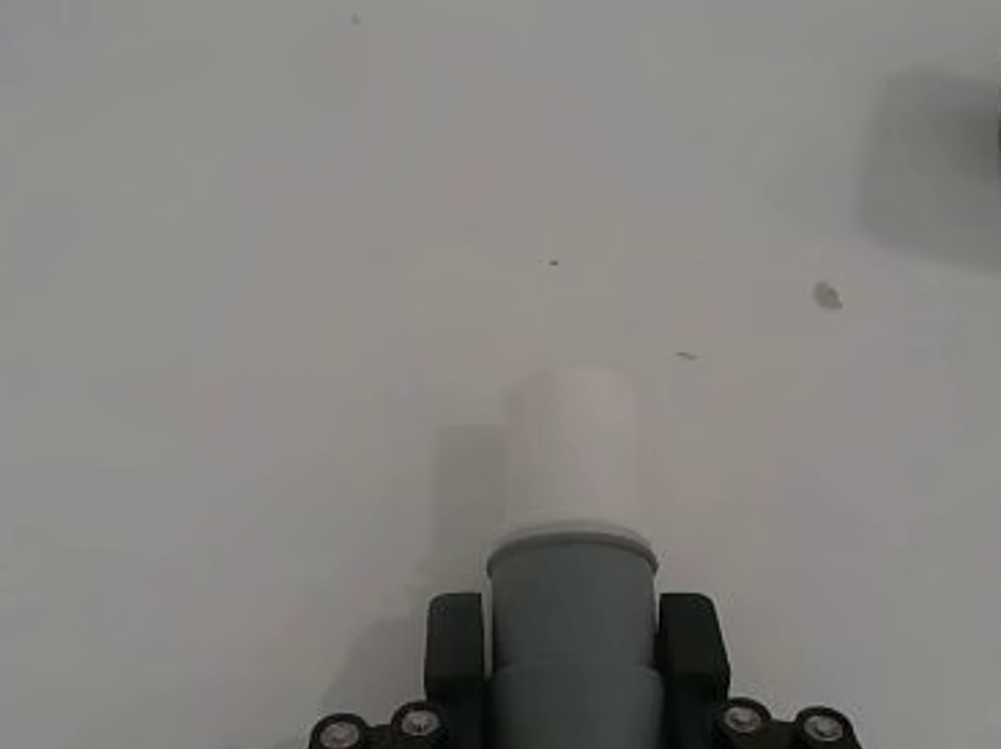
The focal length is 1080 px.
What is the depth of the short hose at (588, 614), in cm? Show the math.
Real size ~ 2.3 cm
Opposite edges: (491, 617), (655, 613)
Size in the image = sqrt((655 - 491)**2 + (617 - 613)**2) = 164 px
Distance = focal length * real size / size in the image = 1080 * 2.3 / 164 = 15.1 cm
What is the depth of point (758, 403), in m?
0.20
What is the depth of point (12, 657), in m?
0.16
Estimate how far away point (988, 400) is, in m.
0.22
